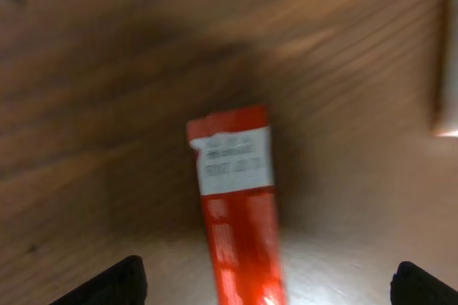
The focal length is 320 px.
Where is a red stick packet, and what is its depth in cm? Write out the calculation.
Location: (239, 225)
Opposite edges: (207, 235), (277, 223)
Size in the image = sqrt((277 - 207)^2 + (235 - 223)^2) = 71 px
True size ≈ 2.9 cm
Depth = focal length * true size / size in the image = 320 * 2.9 / 71 = 13.1 cm
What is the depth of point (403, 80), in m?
0.147
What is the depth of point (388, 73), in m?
0.146
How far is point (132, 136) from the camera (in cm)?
13.5
